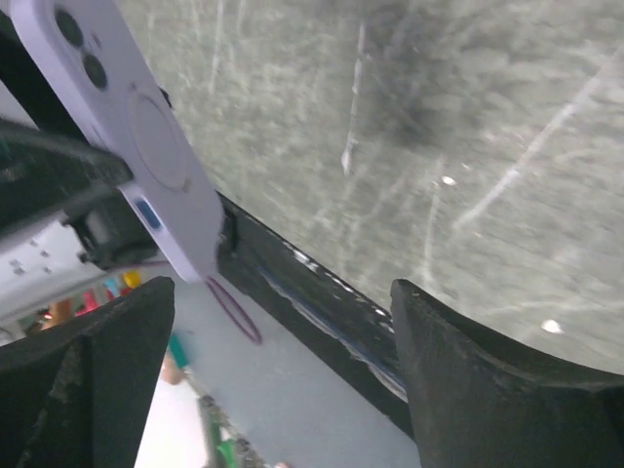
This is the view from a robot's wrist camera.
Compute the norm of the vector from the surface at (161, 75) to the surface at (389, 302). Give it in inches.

About 15.1in, straight-line.

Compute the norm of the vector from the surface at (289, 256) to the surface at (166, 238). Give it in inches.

About 9.5in, straight-line.

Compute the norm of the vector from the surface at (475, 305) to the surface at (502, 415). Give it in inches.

About 9.4in, straight-line.

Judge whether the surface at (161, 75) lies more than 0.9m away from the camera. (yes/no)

No.

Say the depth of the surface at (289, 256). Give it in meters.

About 0.441m.

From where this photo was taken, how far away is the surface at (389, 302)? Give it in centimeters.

I'd estimate 35.2cm.

